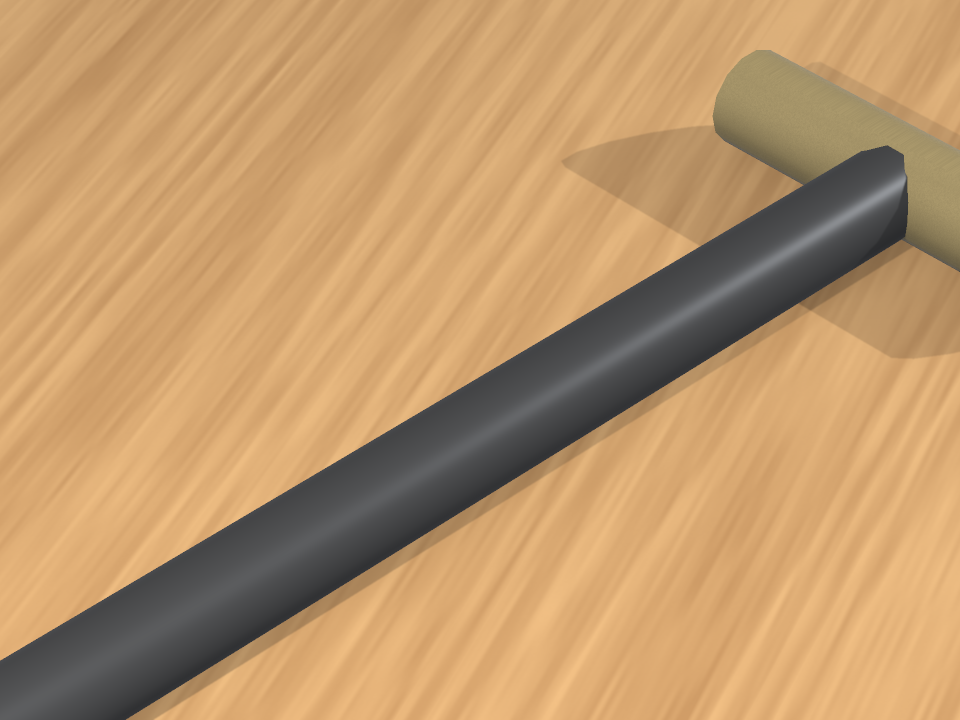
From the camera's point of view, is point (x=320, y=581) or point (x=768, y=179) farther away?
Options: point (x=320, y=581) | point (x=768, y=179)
point (x=768, y=179)

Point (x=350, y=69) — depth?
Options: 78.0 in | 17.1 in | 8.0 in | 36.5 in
36.5 in

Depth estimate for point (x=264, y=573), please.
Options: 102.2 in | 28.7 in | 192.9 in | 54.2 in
28.7 in

